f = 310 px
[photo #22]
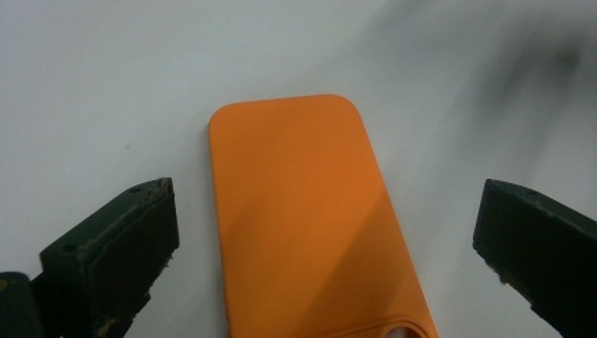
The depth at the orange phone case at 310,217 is 13 cm.
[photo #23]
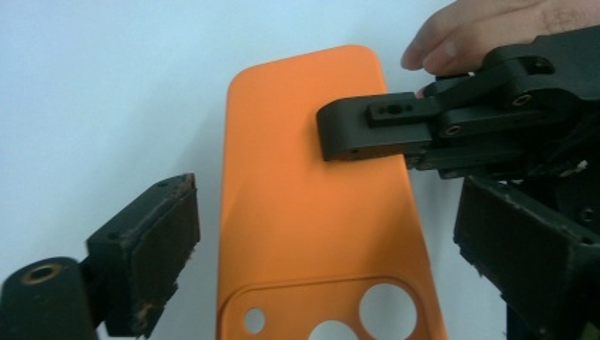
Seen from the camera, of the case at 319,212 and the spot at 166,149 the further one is the spot at 166,149.
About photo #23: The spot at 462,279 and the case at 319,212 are 16 cm apart.
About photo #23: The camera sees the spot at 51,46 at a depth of 25 cm.
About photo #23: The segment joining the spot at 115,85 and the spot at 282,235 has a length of 21 cm.
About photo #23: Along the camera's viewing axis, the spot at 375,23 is 32 cm out.
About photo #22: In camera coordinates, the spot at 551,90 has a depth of 19 cm.
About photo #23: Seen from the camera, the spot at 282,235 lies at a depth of 12 cm.
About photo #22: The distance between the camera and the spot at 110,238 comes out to 6 cm.
